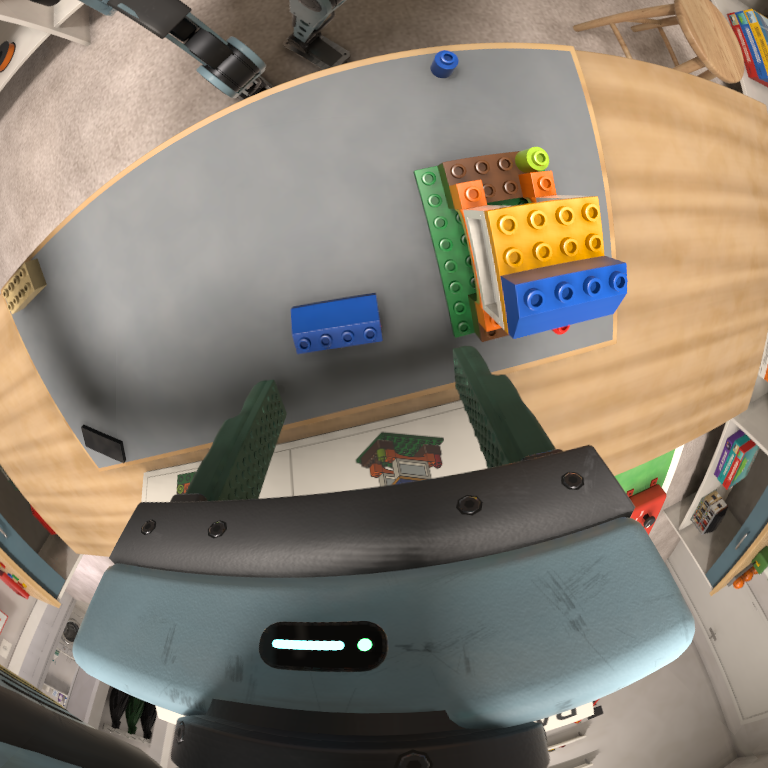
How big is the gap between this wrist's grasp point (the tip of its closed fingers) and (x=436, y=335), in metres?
0.126

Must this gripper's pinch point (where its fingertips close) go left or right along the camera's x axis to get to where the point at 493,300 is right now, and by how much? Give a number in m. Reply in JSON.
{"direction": "right", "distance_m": 0.075}

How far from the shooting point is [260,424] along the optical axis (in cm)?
12.5

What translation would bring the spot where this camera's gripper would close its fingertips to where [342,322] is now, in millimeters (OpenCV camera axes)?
(-21, -43, 84)

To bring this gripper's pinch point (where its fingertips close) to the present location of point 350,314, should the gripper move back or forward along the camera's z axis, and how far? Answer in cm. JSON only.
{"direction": "forward", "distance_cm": 8.5}

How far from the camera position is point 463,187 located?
0.170 metres

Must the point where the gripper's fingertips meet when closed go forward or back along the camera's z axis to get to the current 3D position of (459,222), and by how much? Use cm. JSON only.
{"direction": "forward", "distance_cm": 5.8}

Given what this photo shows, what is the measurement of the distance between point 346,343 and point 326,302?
3.4 centimetres

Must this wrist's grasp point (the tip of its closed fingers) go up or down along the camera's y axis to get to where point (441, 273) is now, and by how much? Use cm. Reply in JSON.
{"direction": "up", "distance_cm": 7.8}

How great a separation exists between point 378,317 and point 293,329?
6.2cm

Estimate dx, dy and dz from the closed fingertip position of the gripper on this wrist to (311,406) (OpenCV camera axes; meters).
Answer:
(-0.054, 0.020, 0.138)

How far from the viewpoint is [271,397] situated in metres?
0.143

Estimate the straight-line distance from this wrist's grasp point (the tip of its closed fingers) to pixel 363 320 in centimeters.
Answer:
9.5

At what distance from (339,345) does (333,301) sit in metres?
0.032

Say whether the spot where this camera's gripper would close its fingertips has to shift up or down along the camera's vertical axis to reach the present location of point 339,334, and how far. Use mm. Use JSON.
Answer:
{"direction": "up", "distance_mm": 34}

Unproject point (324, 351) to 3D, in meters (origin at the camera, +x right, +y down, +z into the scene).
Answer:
(-0.047, -0.026, 0.266)

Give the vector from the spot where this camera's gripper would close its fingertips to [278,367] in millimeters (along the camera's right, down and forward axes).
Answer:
(-78, -13, 118)

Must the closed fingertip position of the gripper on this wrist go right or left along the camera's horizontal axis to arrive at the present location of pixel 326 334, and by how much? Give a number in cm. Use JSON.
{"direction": "left", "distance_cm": 3.2}

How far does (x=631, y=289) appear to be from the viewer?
9.94 inches

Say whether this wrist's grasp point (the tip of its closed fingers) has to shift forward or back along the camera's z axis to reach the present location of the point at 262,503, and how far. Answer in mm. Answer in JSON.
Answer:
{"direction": "back", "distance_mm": 87}
